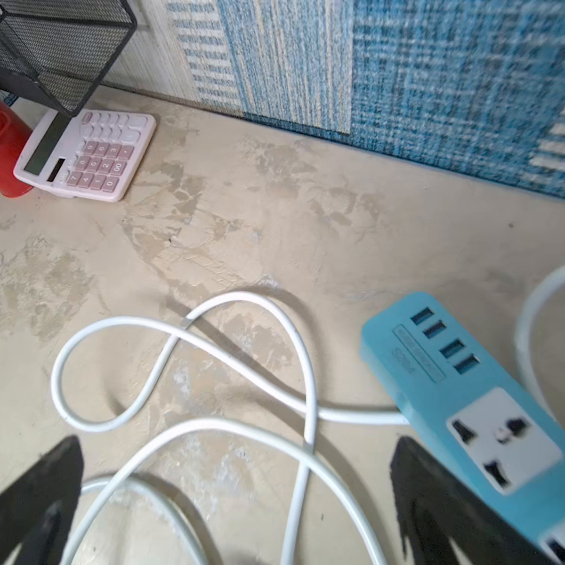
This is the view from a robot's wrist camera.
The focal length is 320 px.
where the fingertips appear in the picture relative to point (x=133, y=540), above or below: above
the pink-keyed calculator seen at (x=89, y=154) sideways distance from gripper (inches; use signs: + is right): -7.2
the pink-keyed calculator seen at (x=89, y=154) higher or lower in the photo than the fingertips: higher
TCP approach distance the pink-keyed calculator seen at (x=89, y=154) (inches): 13.5
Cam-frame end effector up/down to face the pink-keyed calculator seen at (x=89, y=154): up
